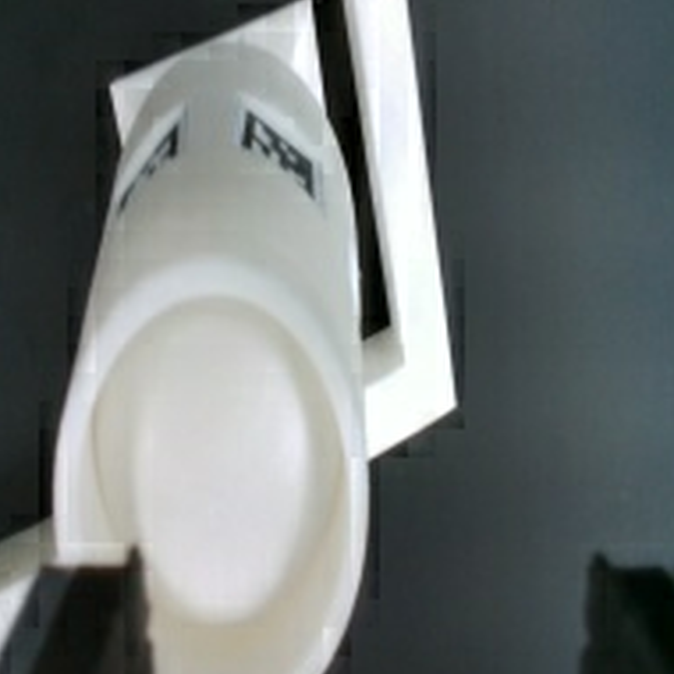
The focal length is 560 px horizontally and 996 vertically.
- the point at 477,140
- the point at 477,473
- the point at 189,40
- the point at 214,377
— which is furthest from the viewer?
the point at 477,473

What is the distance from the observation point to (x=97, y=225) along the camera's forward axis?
0.247 m

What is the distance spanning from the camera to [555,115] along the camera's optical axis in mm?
268

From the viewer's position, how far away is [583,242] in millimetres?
283

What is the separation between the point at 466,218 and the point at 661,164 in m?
0.100

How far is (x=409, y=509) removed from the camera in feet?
0.978

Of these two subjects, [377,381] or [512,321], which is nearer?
[377,381]

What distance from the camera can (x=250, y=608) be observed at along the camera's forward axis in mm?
139

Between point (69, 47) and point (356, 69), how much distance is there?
12.0 centimetres

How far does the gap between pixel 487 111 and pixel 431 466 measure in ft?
0.344

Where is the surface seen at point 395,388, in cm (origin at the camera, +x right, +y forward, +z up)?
(2.6, 25.2, -1.3)

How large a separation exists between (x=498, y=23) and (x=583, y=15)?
41mm

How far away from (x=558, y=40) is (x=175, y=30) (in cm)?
17.4

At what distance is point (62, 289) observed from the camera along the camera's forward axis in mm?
251

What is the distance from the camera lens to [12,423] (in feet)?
0.851

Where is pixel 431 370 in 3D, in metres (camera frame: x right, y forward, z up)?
(0.042, 0.253, -0.009)

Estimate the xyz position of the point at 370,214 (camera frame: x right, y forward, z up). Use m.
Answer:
(0.016, 0.263, 0.032)

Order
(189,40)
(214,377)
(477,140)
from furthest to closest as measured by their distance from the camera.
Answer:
1. (477,140)
2. (189,40)
3. (214,377)

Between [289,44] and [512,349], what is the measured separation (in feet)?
0.468

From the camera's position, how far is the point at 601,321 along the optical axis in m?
0.293

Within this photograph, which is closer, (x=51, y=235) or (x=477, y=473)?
(x=51, y=235)

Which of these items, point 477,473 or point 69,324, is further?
point 477,473

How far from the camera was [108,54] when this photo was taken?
0.770 ft
